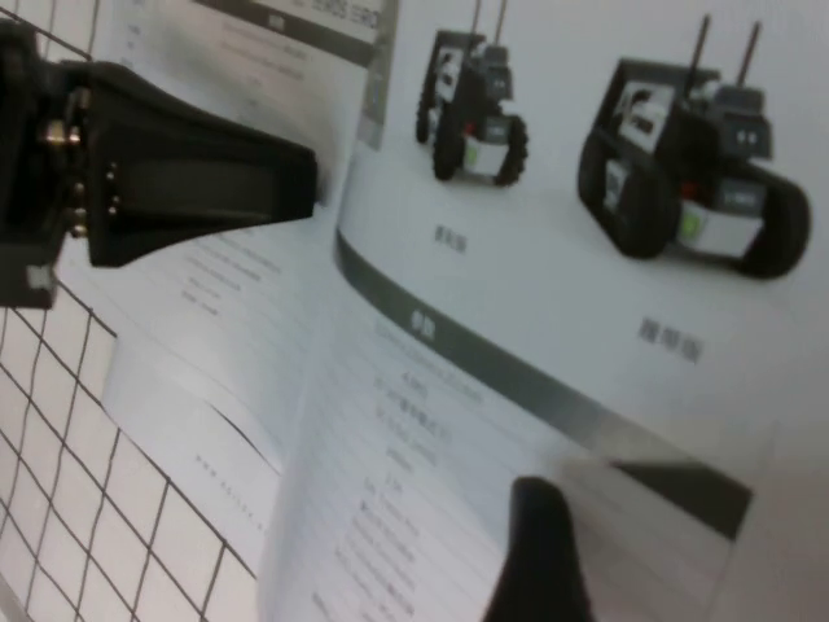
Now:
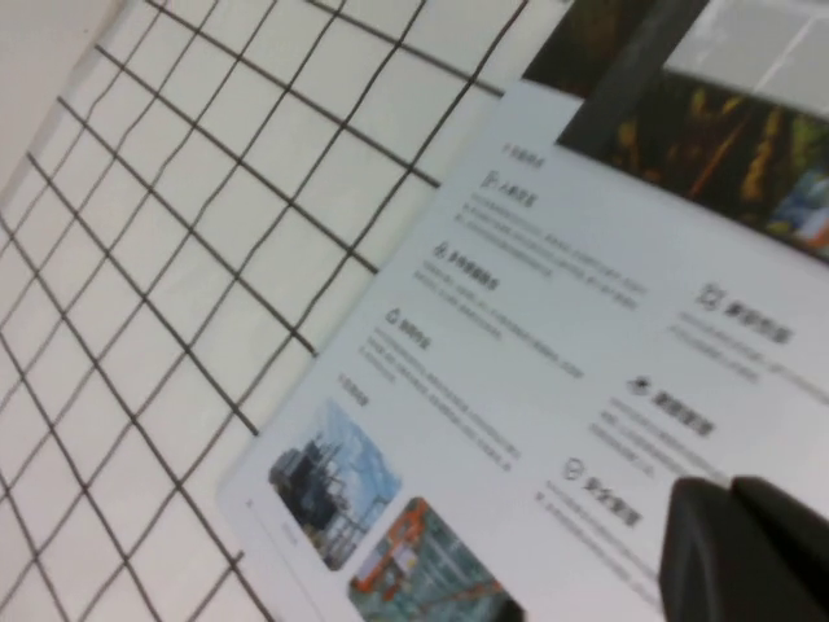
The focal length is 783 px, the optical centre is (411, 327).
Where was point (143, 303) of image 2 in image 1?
out of view
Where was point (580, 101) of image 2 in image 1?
out of view
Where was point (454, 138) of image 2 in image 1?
out of view
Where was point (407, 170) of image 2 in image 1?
out of view
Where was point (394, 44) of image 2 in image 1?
out of view
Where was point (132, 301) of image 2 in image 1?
out of view
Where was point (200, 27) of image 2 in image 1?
out of view
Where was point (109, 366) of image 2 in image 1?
out of view
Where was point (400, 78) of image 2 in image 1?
out of view
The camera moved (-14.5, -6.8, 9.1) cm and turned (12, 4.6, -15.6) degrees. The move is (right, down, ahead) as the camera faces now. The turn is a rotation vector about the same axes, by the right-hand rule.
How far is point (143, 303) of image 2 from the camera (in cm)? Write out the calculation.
Match in image 1: out of view, so can't triangulate
Depth ≈ 38.5 cm
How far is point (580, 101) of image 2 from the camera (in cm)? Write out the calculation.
Match in image 1: out of view, so can't triangulate
Depth ≈ 26.1 cm
